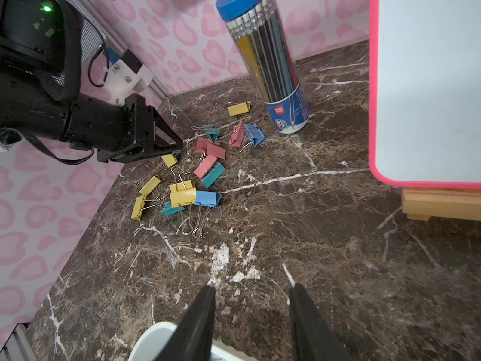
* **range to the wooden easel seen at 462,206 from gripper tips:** 7 inches
